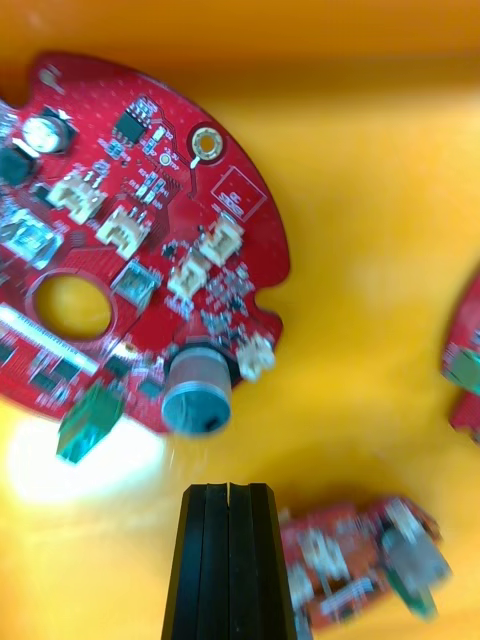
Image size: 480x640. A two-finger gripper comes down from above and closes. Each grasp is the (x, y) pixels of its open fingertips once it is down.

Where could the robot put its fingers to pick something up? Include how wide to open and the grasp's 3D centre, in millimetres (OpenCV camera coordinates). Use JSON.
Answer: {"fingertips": [[141, 383], [279, 372]], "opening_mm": 36, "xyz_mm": [-5, 18, 104]}

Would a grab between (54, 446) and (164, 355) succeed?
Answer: No

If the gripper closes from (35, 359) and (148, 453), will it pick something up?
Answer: Yes

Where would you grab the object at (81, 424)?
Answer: [[41, 387], [133, 444]]

